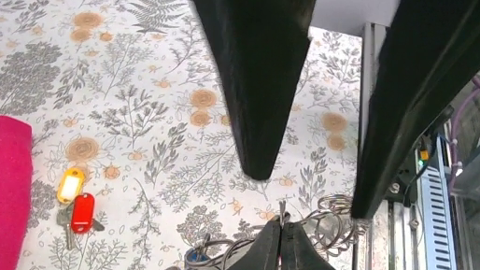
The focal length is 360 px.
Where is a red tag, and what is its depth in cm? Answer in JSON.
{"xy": [81, 221], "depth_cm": 41.2}
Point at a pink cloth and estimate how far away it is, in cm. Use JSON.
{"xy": [8, 135], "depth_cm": 43.4}
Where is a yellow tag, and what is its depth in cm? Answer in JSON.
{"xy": [71, 186], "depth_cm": 43.4}
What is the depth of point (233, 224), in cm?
44.5
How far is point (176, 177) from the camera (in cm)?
46.9
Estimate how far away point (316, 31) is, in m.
0.687
